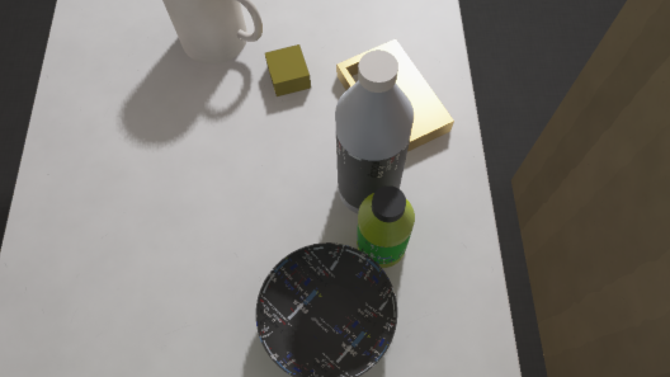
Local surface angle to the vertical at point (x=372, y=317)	51 degrees
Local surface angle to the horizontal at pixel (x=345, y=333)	0 degrees
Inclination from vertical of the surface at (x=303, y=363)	45 degrees
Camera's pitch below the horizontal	65 degrees
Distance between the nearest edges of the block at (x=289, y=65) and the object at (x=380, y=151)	11.6 centimeters
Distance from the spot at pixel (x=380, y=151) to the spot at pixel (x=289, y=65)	23.7 centimeters
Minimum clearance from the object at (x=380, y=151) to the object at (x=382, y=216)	0.7 centimeters
